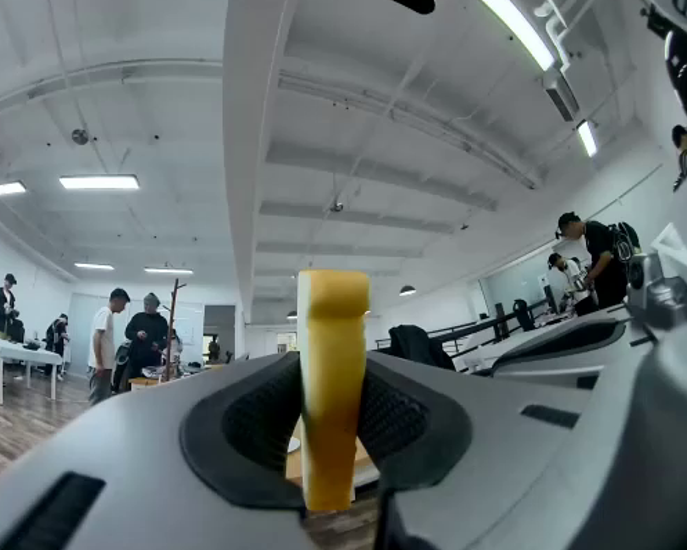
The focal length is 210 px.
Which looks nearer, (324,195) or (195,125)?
(195,125)

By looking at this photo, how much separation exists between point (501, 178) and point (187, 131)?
19.817ft

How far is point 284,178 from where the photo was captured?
324.4 centimetres

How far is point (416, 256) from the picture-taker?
7347 mm

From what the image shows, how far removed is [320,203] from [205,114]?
2660 mm

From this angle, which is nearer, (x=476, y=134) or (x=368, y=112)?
(x=368, y=112)

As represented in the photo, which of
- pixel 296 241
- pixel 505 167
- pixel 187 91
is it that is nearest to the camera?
pixel 187 91

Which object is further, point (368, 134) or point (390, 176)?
point (390, 176)

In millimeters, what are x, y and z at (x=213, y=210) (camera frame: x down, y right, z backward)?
(-1255, -2580, -3557)

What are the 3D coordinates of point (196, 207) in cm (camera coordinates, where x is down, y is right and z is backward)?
(-127.3, -284.6, -335.3)

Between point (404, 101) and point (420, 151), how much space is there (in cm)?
120.1

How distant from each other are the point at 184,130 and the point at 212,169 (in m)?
0.782

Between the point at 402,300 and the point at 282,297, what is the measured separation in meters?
4.304

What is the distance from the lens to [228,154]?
974mm

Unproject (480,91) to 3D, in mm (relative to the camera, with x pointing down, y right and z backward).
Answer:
(-2238, 1815, -1837)

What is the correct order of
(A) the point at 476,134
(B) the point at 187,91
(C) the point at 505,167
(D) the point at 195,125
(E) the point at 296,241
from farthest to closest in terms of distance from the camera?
(E) the point at 296,241 > (C) the point at 505,167 > (A) the point at 476,134 > (D) the point at 195,125 > (B) the point at 187,91

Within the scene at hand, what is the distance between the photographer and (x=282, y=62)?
4.410 feet

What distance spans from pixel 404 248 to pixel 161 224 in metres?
6.918

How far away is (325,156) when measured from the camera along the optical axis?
2.931 meters

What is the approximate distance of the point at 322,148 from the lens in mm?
2763

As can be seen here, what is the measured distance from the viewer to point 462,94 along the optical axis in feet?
6.210

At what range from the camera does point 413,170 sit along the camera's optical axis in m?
3.475

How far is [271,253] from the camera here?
5.477 metres
